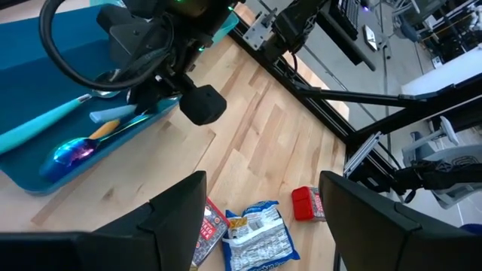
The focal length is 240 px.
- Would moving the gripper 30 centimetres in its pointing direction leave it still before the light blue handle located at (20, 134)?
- No.
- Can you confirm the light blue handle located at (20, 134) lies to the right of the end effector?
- No.
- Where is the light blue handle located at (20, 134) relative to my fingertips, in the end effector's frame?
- 27.5 centimetres to the left, 3.9 centimetres down, 17.4 centimetres forward.
